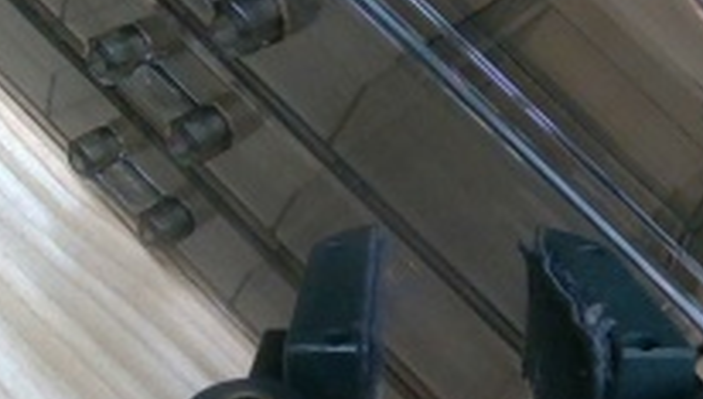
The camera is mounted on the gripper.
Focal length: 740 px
> Checking: how far is the spot at pixel (482, 127) from my camera right now?
Options: 12.5 centimetres | 6.6 centimetres | 3.5 centimetres
12.5 centimetres
> Distance of the spot at pixel (667, 83) relative to the spot at pixel (278, 144)?
Options: 36.7 centimetres | 8.2 centimetres | 13.5 centimetres | 22.3 centimetres
13.5 centimetres
> So how far is the spot at pixel (482, 127) from the spot at pixel (557, 301)?
Options: 9.9 centimetres | 4.6 centimetres
4.6 centimetres
> Please tell me whether the spot at pixel (90, 257) or the spot at pixel (220, 39) is farther from the camera.
Options: the spot at pixel (220, 39) | the spot at pixel (90, 257)
the spot at pixel (90, 257)
> Give me the range from the camera to the spot at pixel (557, 373).
Options: 4.2 centimetres | 8.5 centimetres | 2.0 centimetres
8.5 centimetres
> which one closer to camera, the spot at pixel (278, 144) or the spot at pixel (557, 301)?
Options: the spot at pixel (557, 301) | the spot at pixel (278, 144)
the spot at pixel (557, 301)
> How far into the scene is the spot at pixel (667, 83), counting from the camera?
Options: 42.4 centimetres | 22.7 centimetres
22.7 centimetres
> what's the real distance the spot at pixel (220, 39) to the spot at pixel (90, 257)
Options: 8.4 centimetres | 14.5 centimetres | 25.0 centimetres
8.4 centimetres
